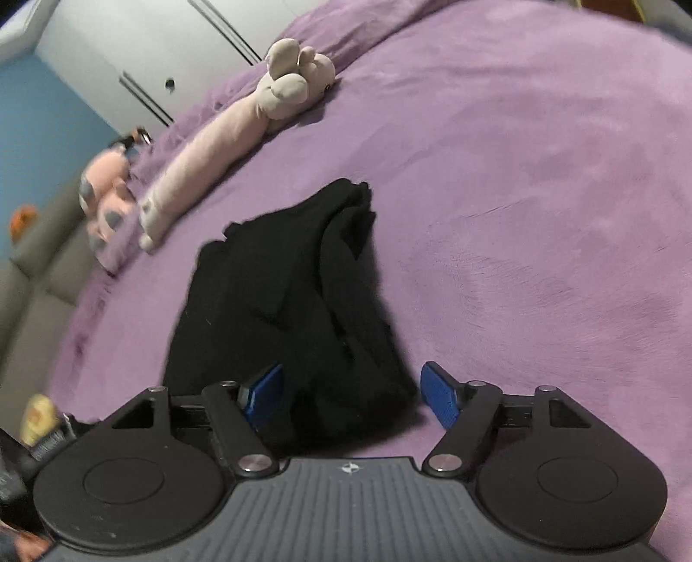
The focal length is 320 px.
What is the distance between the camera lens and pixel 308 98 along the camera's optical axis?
528mm

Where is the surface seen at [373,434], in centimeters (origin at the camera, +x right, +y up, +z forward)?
(1.0, -6.2, 13.1)

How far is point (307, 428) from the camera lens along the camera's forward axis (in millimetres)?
136

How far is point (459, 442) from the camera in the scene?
0.208ft

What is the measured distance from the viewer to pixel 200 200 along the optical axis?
27.76 inches

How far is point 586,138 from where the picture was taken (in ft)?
0.509

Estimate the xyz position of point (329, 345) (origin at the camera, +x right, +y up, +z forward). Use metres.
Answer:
(-0.009, -0.024, 0.145)

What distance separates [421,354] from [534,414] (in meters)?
0.082

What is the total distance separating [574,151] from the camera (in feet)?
0.515

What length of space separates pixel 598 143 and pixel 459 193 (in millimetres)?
109

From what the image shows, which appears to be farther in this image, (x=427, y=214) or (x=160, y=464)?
(x=427, y=214)

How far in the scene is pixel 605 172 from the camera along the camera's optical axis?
13.5cm

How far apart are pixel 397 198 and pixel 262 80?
0.534 meters

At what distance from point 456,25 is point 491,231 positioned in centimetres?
57.4

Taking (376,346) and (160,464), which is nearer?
(160,464)

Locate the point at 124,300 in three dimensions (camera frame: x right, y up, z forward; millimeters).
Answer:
(-603, -21, 708)

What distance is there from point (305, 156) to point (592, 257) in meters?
0.388

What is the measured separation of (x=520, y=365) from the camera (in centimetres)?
11.9

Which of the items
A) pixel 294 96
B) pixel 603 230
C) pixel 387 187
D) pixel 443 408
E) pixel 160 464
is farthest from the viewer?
pixel 294 96

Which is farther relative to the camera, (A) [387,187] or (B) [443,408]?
(A) [387,187]

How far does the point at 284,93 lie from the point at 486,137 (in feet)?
1.347

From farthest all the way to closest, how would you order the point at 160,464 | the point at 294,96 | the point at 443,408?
the point at 294,96
the point at 443,408
the point at 160,464

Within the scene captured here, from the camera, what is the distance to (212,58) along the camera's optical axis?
1545mm
